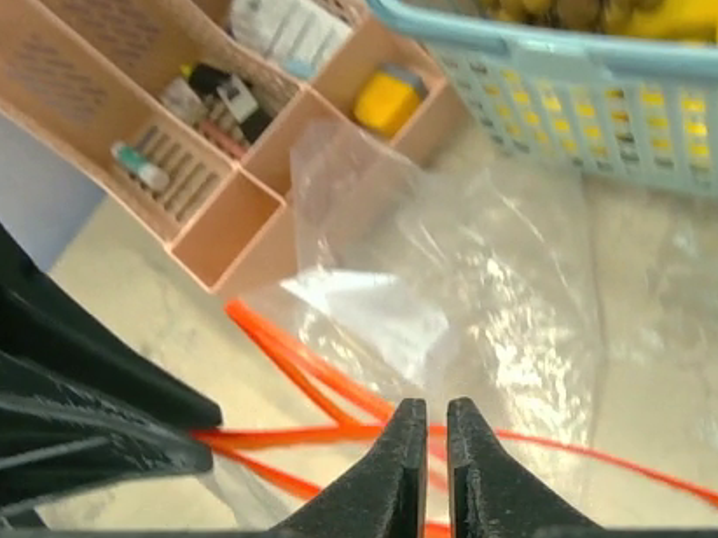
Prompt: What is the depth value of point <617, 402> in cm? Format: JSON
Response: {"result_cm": 41.9}

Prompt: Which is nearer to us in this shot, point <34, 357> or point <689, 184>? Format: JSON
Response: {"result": "point <34, 357>"}

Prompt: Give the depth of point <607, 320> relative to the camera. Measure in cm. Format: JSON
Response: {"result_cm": 44.6}

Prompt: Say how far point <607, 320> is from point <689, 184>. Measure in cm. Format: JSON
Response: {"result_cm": 10.3}

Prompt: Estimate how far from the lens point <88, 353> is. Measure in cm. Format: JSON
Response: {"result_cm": 23.1}

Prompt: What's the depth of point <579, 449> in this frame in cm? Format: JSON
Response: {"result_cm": 41.6}

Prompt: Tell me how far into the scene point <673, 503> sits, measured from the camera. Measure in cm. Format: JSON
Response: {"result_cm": 37.8}

